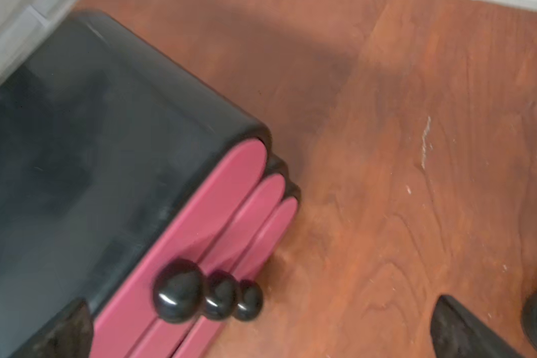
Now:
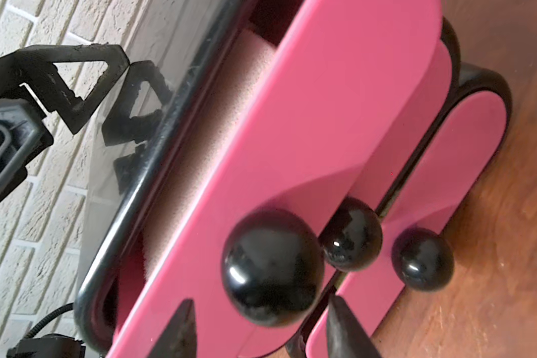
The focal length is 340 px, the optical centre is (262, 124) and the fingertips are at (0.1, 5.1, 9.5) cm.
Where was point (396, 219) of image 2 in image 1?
[238, 273]
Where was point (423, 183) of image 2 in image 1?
[255, 251]
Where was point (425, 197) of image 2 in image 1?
[253, 259]
